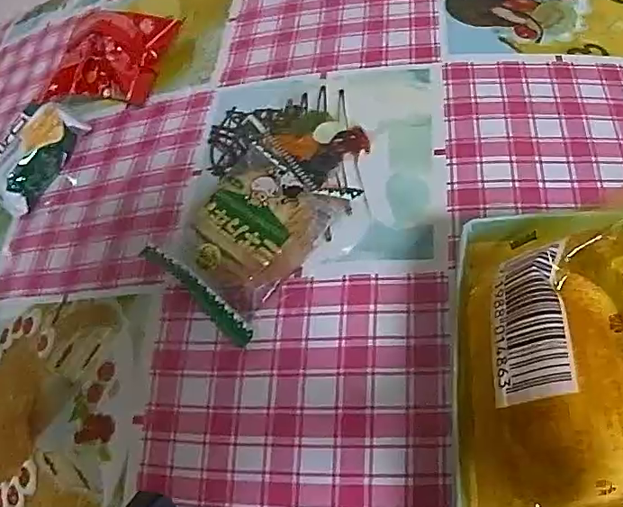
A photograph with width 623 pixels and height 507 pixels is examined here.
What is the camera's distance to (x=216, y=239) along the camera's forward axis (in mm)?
229

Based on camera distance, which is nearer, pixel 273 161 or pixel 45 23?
pixel 273 161

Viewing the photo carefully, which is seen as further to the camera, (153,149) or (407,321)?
(153,149)

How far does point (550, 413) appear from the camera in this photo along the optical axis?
0.128m

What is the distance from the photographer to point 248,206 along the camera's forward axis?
235mm

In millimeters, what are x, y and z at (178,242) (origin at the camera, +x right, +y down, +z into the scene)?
(-64, -6, 260)

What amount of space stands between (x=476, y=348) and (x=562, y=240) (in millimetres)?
41

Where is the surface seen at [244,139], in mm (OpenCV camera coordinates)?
(-36, -60, 285)

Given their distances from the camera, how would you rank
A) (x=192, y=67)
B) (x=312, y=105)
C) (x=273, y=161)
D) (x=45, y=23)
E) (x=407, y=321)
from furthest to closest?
(x=45, y=23) → (x=192, y=67) → (x=312, y=105) → (x=273, y=161) → (x=407, y=321)

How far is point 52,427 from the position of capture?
0.232 metres

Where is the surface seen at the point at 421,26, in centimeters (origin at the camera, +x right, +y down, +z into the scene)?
(5.8, -13.2, 29.5)

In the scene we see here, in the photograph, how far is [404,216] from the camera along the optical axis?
0.237 meters

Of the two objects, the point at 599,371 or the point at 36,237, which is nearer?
the point at 599,371

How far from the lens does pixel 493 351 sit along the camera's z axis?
0.486 ft

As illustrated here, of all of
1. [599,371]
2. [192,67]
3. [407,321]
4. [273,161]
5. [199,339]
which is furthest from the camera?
[192,67]

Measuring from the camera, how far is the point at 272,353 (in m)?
0.220

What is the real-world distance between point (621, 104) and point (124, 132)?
27.6 cm

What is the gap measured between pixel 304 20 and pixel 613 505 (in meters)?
0.304

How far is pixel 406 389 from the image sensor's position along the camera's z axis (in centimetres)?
19.9

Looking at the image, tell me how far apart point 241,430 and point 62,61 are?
24.8 centimetres

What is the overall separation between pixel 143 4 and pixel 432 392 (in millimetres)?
350

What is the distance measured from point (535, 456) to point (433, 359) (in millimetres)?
76

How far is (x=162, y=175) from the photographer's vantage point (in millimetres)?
288
